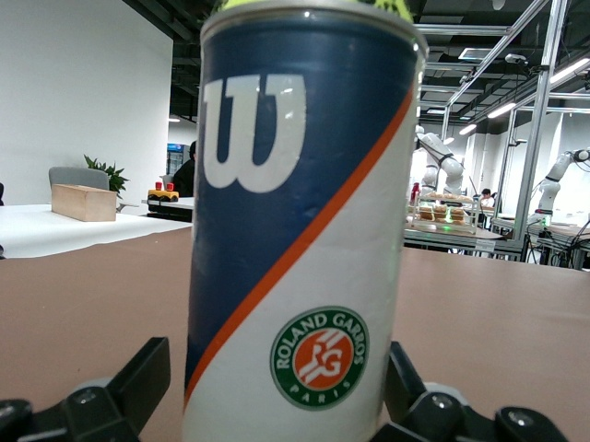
left or right the can @ column 299, row 230: Right.
up/down move to align with the can @ column 299, row 230 (tool frame): 7 cm up.
